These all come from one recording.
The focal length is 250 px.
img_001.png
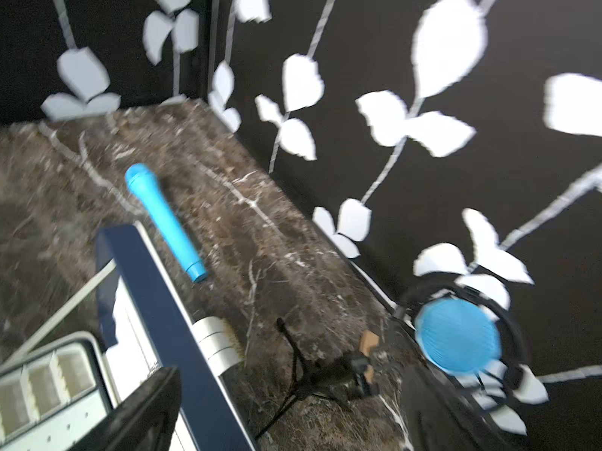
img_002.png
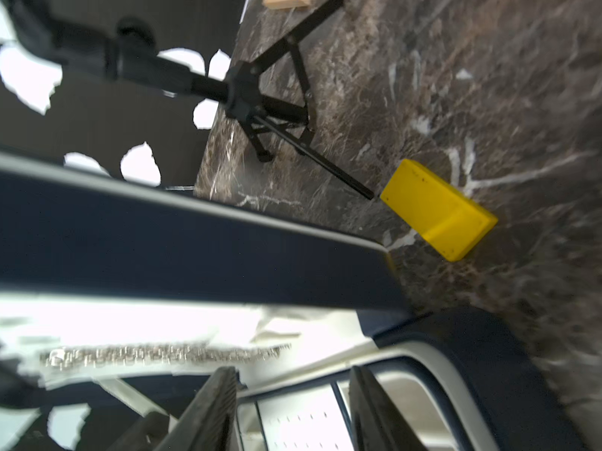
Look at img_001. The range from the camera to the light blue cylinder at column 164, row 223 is 40.9 cm.
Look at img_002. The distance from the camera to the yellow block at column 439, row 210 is 15.0 cm.
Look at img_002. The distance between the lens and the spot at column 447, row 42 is 15.8 cm.
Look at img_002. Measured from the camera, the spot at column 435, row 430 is 9.4 cm away.
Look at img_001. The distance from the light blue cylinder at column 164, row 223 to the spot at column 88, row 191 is 15.9 cm.
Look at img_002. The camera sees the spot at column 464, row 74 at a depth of 15.2 cm.
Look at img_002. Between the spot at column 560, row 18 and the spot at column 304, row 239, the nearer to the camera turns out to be the spot at column 304, row 239.
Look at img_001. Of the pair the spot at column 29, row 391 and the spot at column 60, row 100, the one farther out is the spot at column 60, row 100.
